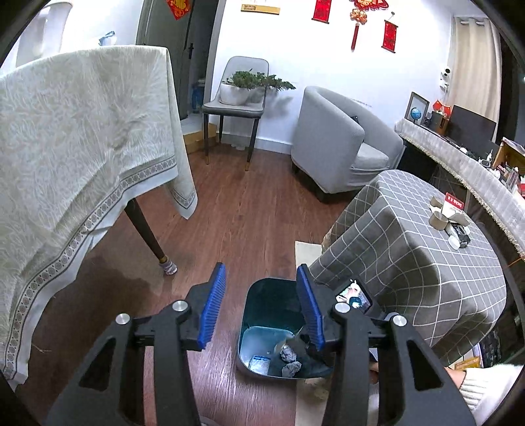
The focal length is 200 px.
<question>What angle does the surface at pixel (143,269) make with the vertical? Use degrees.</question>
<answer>90</answer>
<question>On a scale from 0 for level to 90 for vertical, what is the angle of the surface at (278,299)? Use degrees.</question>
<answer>88</answer>
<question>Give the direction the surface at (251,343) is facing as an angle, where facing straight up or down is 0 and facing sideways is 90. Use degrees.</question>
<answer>2</answer>
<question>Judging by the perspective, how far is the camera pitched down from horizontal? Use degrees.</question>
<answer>38</answer>
